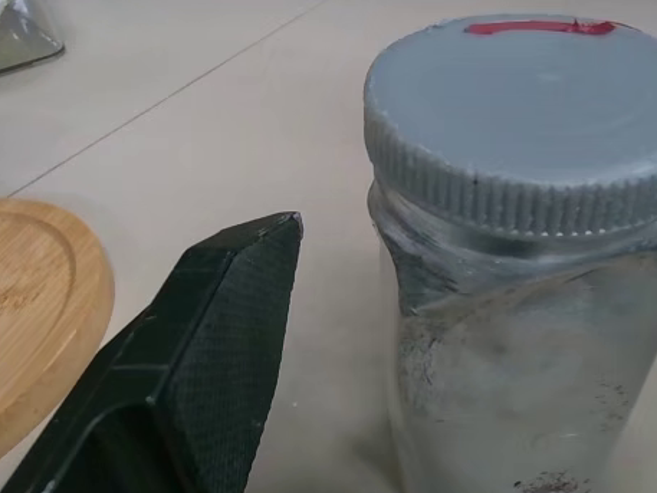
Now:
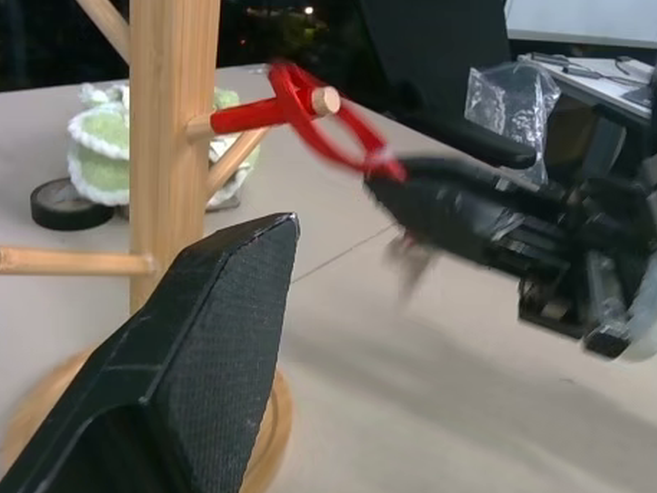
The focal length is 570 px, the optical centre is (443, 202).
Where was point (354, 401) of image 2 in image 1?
hidden
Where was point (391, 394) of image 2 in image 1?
hidden
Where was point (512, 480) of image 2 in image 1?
hidden
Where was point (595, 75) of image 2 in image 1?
out of view
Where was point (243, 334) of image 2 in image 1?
on the gripper
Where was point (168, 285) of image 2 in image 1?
on the gripper
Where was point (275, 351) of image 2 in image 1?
on the gripper
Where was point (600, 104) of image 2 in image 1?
out of view
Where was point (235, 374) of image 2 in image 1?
on the gripper
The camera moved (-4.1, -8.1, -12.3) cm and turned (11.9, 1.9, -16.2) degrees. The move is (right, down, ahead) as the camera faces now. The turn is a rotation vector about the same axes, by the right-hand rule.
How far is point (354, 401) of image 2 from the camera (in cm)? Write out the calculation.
Same point in image 1: hidden, so can't triangulate
Depth by eye ≈ 32.2 cm
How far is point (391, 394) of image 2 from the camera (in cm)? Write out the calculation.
Same point in image 1: hidden, so can't triangulate
Depth by eye ≈ 33.5 cm
